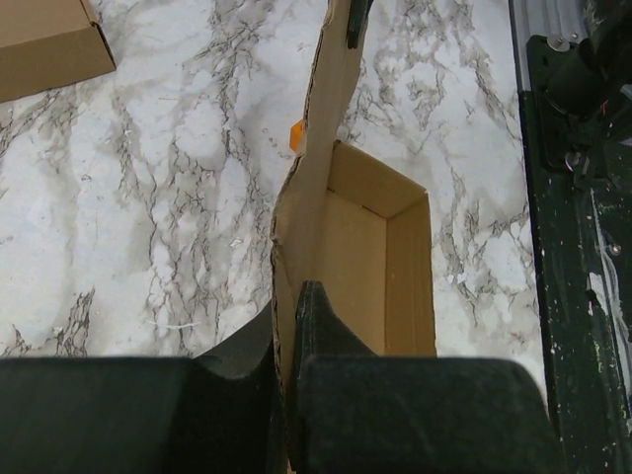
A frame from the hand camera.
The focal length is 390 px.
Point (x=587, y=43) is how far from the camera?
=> 15.2 inches
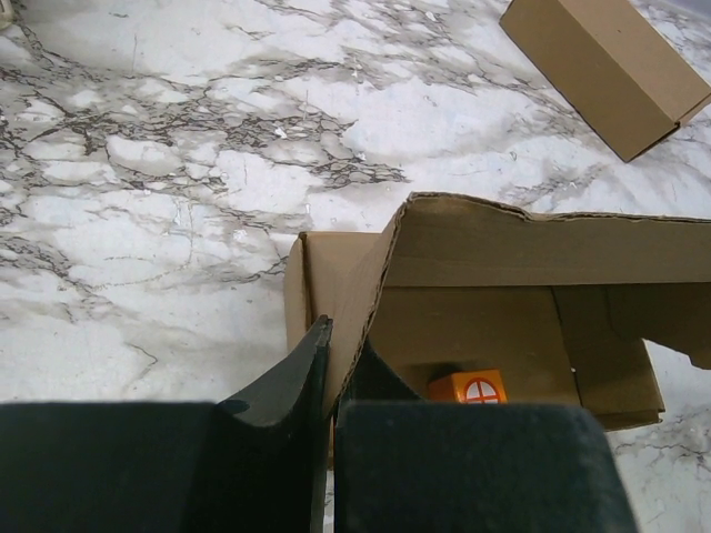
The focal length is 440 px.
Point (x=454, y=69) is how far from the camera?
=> 14.4 inches
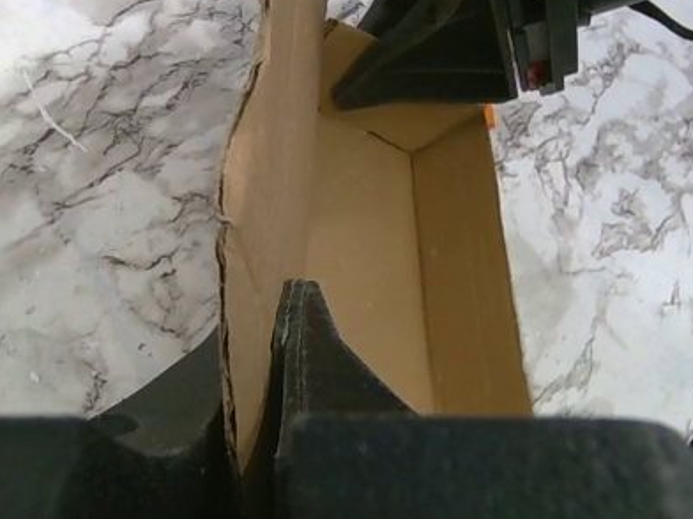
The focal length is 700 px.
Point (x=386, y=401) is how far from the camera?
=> 3.4 inches
